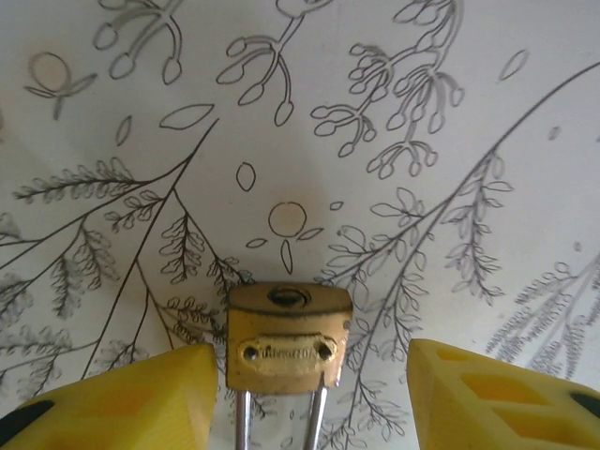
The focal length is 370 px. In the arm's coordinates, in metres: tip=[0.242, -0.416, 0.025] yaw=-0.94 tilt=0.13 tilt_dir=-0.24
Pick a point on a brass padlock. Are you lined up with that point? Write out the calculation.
Brass padlock: at (289, 338)
Spot straight below the gripper: (310, 359)
Gap right in the image ≈ -0.005 m
Gap up in the image ≈ 0.011 m
Image right, in the arm's axes = (cos(yaw), sin(yaw)) = (cos(-0.94), sin(-0.94)) = (0.590, -0.808)
Image up, in the arm's axes = (-sin(yaw), cos(yaw)) = (0.808, 0.590)
Move = gap right * image right + gap up * image up = -0.005 * (0.590, -0.808) + 0.011 * (0.808, 0.590) = (0.006, 0.011) m
New position = tip + move = (0.242, -0.416) + (0.006, 0.011) = (0.248, -0.405) m
Length of the move = sqrt(0.006^2 + 0.011^2) = 0.013 m
Lined up (within 0.02 m)? 0.013 < 0.02, so yes
